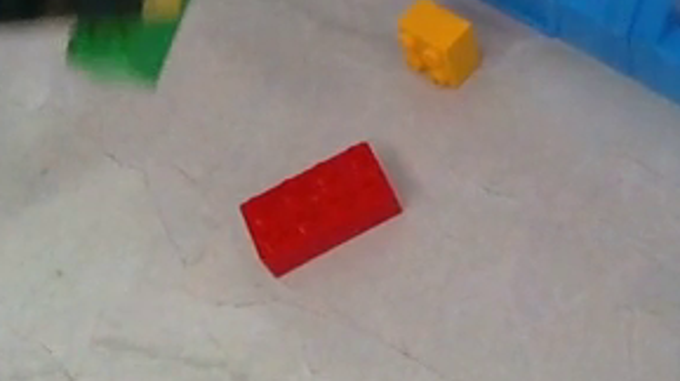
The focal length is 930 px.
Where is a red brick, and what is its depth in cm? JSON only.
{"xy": [318, 208], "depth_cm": 40.0}
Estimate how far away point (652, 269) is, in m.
0.376
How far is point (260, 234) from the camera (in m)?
0.397
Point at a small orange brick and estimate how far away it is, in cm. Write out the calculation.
Position in the image: (436, 38)
Endpoints: (400, 21), (477, 67)
Size in pixels = √((477 − 400)² + (67 − 21)²) = 90 px
True size ≈ 4.3 cm
Distance = focal length × true size ÷ size in pixels = 930 × 4.3 ÷ 90 = 44.4 cm
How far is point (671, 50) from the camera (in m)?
0.367
